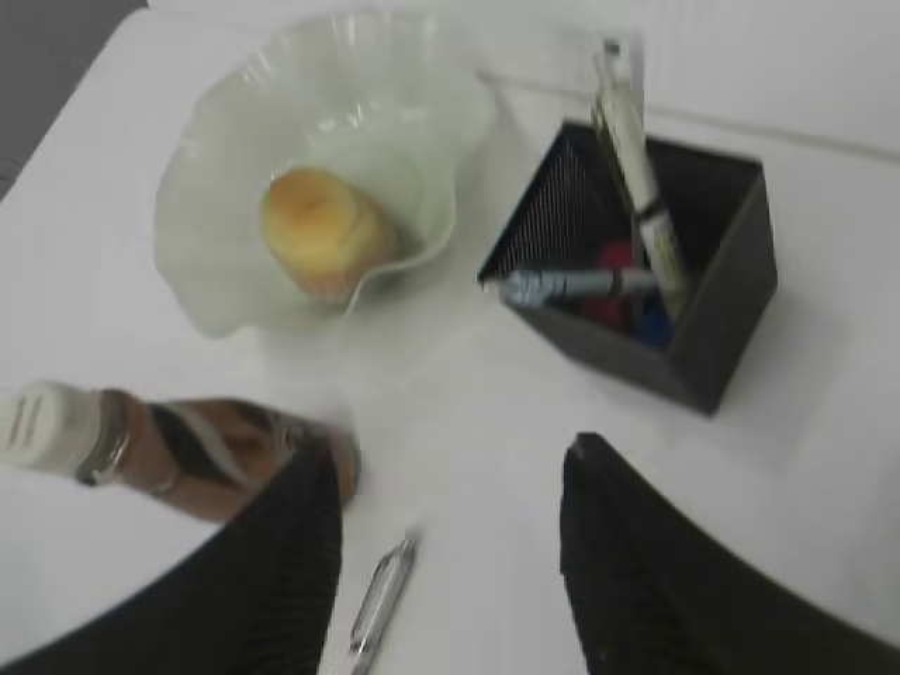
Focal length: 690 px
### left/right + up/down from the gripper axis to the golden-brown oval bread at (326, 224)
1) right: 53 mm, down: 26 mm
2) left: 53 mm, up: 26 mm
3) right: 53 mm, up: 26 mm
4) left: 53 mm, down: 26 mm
4)

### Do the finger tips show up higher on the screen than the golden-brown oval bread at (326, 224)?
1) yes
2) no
2)

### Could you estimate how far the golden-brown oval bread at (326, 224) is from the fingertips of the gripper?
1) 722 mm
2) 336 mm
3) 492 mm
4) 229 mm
4)

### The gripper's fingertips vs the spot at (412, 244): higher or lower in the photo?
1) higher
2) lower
2)

